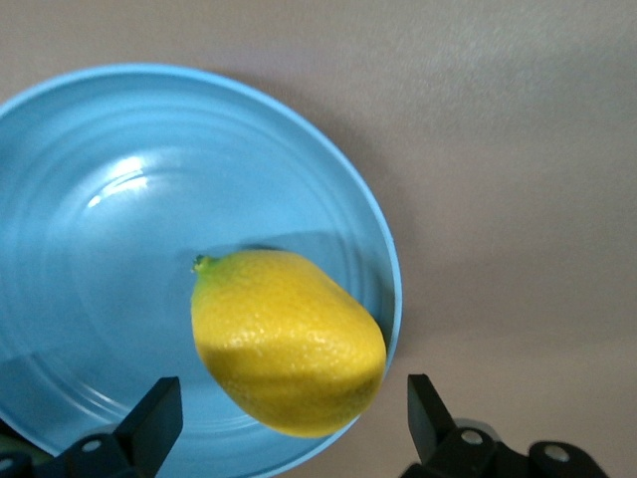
Question: Along whichever side is longest, how long is the lemon at pixel (x=289, y=344)? Roughly is fine.
Answer: 9 cm.

Question: nearer the camera? the blue plate at pixel (x=101, y=250) or the lemon at pixel (x=289, y=344)
Answer: The lemon.

Question: will need to grip the lemon at pixel (x=289, y=344), how wide is it
Roughly is fine.
Answer: 6 cm.

Question: Give the 3D distance separating the lemon at pixel (x=289, y=344) and the blue plate at pixel (x=101, y=250). Roughly is fine.
Answer: 10 cm.

